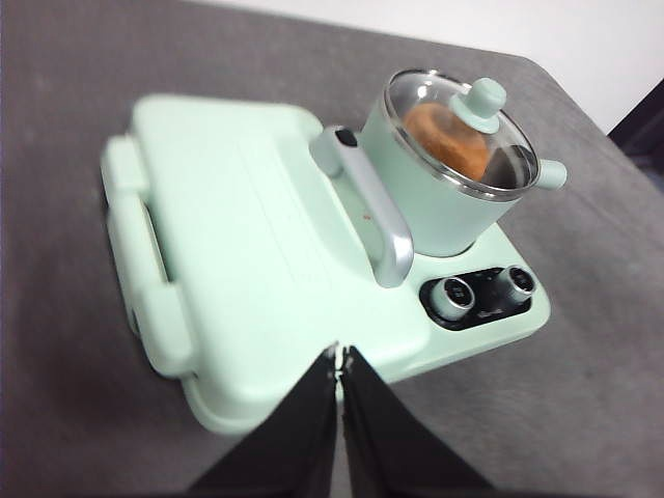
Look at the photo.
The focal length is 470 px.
(1) Suppose you trimmed away the right half of the picture. Would most of the lid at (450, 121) remain?
Solution: no
(2) If a pan meant to centre the lid went the right way but far too far, which edge of the view would the lid drift toward, left or right?
Solution: left
(3) Which side of centre would the knob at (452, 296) appear on in a copy of this photo wrongly mirrored left-to-right twice, right or left?
Solution: right
(4) Hit the knob from its left side, as seen in the image: would it move toward the picture's middle?
Solution: no
